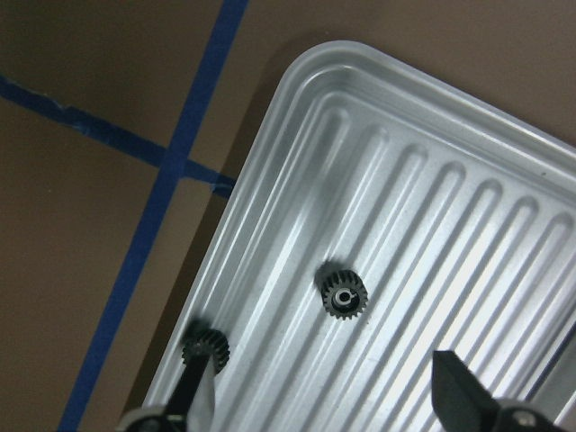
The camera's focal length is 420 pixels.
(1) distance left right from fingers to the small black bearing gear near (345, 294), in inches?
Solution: right 0.6
